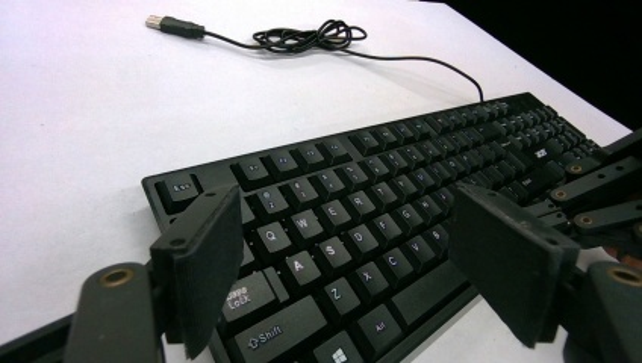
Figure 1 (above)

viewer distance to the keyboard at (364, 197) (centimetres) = 18.8
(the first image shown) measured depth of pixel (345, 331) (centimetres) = 13.7
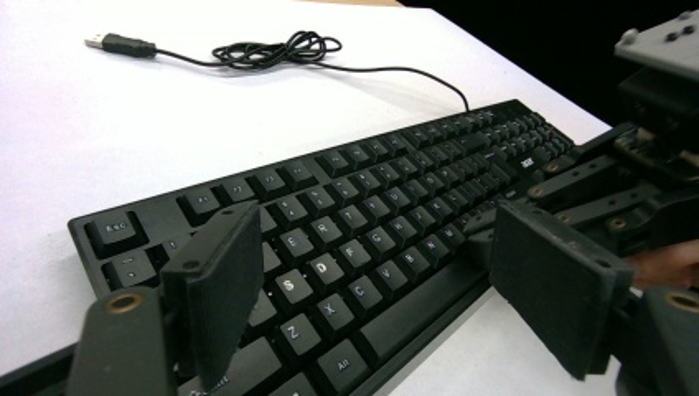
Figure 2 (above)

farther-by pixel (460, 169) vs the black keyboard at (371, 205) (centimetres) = 5.9
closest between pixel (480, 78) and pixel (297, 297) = pixel (297, 297)
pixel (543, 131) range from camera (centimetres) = 37.1
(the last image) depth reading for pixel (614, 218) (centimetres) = 17.1
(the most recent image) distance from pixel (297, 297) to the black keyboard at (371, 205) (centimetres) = 7.5
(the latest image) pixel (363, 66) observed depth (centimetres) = 38.7
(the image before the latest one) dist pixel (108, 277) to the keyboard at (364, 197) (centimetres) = 14.1
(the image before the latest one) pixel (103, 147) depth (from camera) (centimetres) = 18.2
